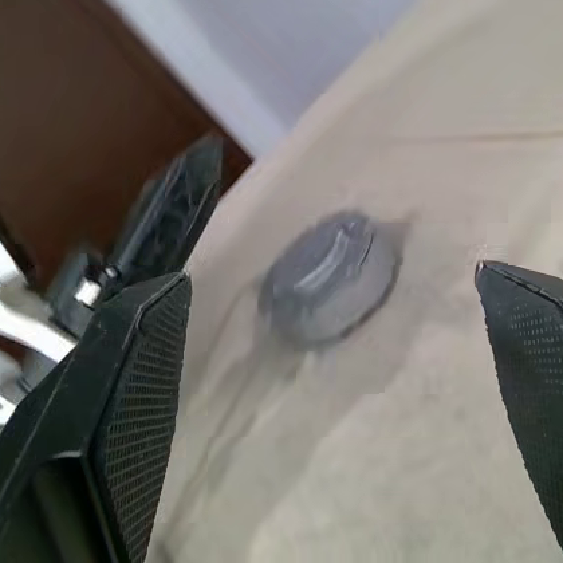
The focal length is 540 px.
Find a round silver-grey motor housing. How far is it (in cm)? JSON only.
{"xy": [330, 275], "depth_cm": 32.0}
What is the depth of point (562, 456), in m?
0.074
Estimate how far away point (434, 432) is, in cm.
22.7
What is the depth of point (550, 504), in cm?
7.7
